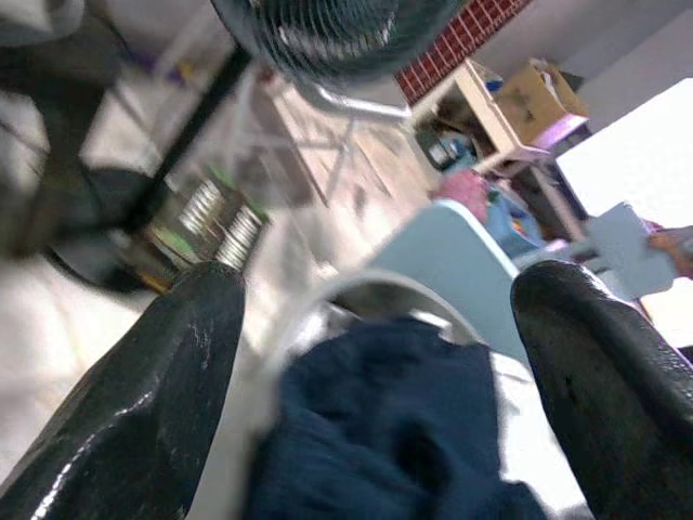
Q1. At which pixel can you see a dark blue garment, and how far away, in inches?
A1. [401, 434], 10.4 inches

Q2. Please report the distance between the lens and the point at [454, 206]. Report lengths in inches. Digits only.
A2. 19.6

